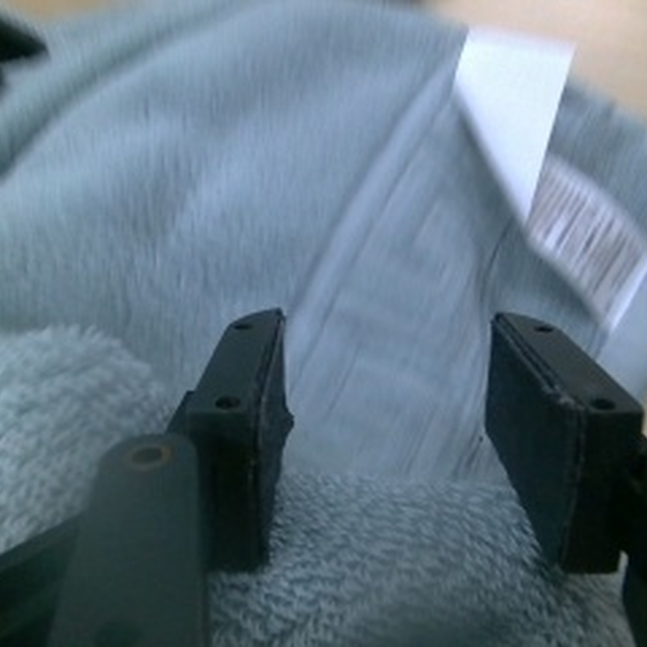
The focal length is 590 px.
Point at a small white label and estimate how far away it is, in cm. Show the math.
Location: (586, 235)
Edges: (540, 186), (635, 293)
Size in the image = √((635 - 540)² + (293 - 186)²) = 143 px
Actual size ≈ 4.2 cm
Distance from the camera = focal length × actual size / size in the image = 590 × 4.2 / 143 = 17.3 cm
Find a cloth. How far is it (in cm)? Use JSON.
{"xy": [217, 168], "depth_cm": 20.2}
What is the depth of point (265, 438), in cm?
8.0
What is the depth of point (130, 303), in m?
0.175
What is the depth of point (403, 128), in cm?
20.7
